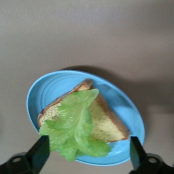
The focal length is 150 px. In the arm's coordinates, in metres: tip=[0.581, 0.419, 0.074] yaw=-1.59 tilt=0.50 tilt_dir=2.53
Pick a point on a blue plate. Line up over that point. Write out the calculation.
Blue plate: at (59, 85)
Where the gripper would land: (103, 111)
Gap right in the picture ≈ -0.071 m
Gap up in the picture ≈ 0.024 m
Picture right, in the arm's axes = (cos(yaw), sin(yaw)) = (cos(-1.59), sin(-1.59)) = (-0.019, -1.000)
Picture up, in the arm's axes = (-sin(yaw), cos(yaw)) = (1.000, -0.019)
Move = gap right × picture right + gap up × picture up = -0.071 × (-0.019, -1.000) + 0.024 × (1.000, -0.019) = (0.025, 0.071) m
Target = tip + move = (0.581, 0.419) + (0.025, 0.071) = (0.606, 0.490) m
Distance to move = √(0.025² + 0.071²) = 0.075 m
Lined up before the move (within 0.02 m)? 0.075 ≥ 0.02, so no
